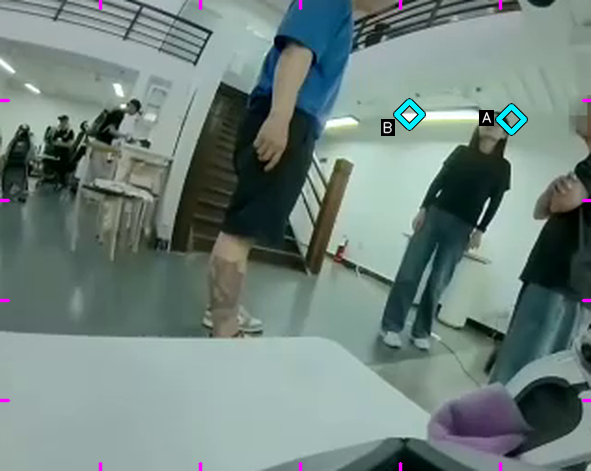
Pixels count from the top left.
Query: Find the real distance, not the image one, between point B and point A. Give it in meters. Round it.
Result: 1.3
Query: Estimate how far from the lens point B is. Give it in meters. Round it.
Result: 3.3
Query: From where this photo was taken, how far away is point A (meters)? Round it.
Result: 2.7
